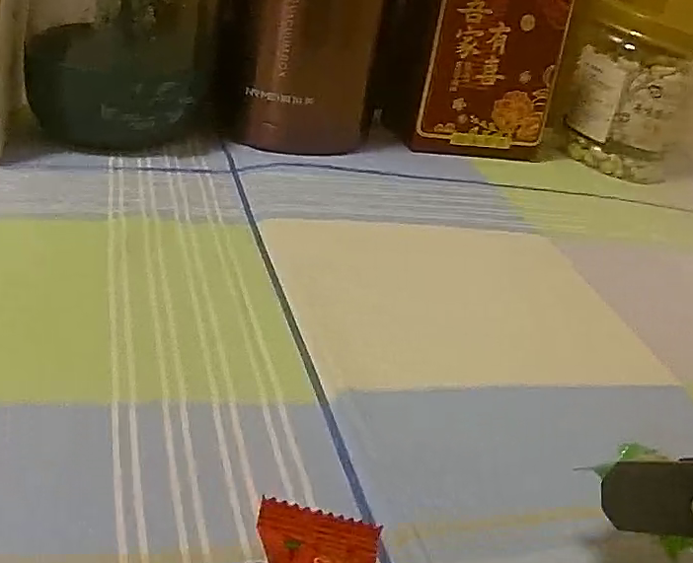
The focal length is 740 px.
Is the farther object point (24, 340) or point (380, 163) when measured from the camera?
point (380, 163)

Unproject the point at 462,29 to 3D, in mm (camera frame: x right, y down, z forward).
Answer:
(79, -175, 484)

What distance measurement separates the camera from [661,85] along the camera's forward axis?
1.773 ft

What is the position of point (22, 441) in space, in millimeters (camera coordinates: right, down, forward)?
(-107, 50, 223)

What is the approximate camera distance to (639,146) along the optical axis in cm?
56.4

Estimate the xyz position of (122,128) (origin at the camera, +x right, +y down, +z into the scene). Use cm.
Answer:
(-13.4, -9.6, 43.1)

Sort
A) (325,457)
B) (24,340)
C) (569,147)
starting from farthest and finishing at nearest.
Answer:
1. (569,147)
2. (24,340)
3. (325,457)

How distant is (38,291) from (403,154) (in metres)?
0.290

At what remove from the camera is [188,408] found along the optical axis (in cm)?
25.4

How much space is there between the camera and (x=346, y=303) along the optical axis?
33.6 centimetres

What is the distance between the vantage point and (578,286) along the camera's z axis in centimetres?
39.3

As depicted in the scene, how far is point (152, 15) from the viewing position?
40.8cm

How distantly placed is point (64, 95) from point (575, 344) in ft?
1.063

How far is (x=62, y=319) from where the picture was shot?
0.286 m

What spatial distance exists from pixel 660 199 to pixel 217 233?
0.371 metres

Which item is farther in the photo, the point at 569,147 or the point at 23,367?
the point at 569,147

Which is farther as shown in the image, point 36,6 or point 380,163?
point 380,163

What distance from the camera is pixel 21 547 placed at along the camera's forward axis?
0.609 ft

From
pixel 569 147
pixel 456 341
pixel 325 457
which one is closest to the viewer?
pixel 325 457

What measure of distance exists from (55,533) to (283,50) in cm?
34.5

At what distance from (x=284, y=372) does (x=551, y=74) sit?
35.4 centimetres

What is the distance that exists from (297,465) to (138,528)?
0.196 feet

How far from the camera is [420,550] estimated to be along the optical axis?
0.705 feet
